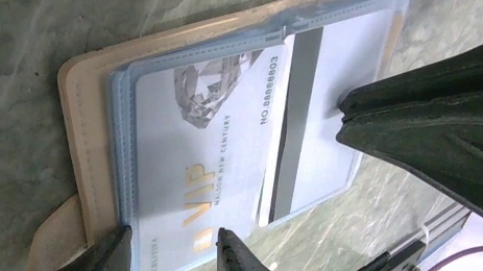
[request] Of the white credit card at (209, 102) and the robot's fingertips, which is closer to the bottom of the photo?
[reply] The robot's fingertips.
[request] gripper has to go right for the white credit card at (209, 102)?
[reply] Yes.
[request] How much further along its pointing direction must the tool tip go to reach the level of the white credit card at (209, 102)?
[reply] 29 mm.
